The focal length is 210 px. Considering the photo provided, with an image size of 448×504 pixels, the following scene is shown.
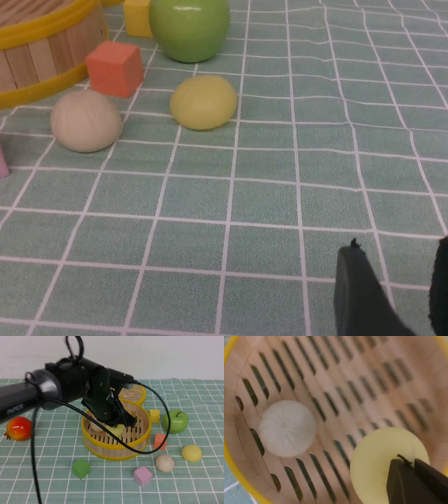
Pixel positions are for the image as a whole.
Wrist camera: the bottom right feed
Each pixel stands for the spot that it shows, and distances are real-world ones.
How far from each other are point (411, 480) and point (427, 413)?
133 mm

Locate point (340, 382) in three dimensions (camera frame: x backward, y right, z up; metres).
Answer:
(-0.220, 0.005, 0.039)

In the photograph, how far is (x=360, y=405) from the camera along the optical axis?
8.45 inches

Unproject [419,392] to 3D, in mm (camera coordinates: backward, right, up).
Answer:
(-214, 82, 27)

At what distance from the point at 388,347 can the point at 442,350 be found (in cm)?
5.4

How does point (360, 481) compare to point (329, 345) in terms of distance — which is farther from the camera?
point (329, 345)

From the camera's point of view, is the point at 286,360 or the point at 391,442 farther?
the point at 286,360

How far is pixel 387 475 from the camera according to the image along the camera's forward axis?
116 mm

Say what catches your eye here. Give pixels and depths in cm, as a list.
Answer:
- yellow bun (380, 469): 11.7 cm
- pale bun (287, 428): 17.8 cm

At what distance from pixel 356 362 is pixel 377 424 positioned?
0.070m

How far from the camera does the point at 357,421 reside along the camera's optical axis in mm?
211

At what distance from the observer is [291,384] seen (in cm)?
22.4

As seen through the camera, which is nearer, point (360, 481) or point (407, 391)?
point (360, 481)

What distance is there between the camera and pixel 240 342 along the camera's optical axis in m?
0.199

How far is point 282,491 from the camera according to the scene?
197 millimetres

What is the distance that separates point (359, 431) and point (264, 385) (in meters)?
0.111

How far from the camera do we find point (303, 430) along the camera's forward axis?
0.184 m

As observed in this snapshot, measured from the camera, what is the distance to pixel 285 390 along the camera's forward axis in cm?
21.9
